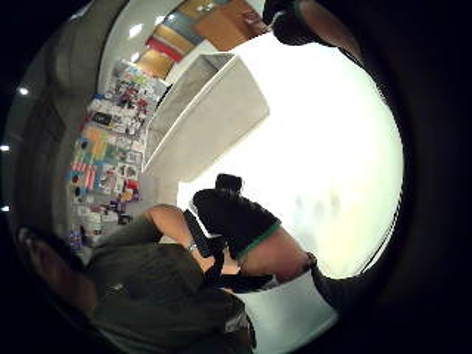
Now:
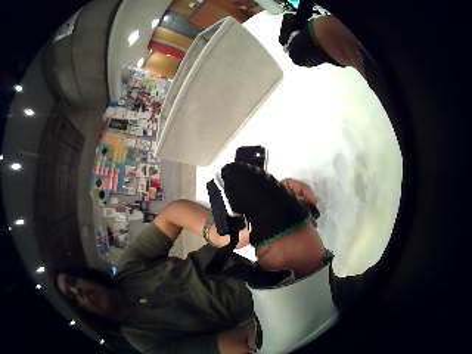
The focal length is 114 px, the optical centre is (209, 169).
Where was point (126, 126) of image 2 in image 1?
[109, 121]
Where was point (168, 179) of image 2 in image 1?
[146, 182]
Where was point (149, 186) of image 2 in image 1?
[126, 187]
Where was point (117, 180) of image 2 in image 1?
[93, 178]
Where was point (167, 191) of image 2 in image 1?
[143, 193]
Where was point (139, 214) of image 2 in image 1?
[114, 216]
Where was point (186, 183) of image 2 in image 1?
[164, 188]
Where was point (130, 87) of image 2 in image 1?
[120, 81]
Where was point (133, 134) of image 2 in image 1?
[115, 131]
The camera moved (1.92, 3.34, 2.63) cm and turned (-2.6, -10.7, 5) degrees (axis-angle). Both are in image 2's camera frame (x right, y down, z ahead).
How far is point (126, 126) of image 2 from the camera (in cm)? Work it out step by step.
Match in image 1: (109, 121)
Lens distortion: too large to triangulate
Depth by eye: about 191.9 cm
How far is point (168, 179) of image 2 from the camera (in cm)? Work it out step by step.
Match in image 1: (146, 182)
Lens distortion: too large to triangulate
Depth by eye: about 228.0 cm
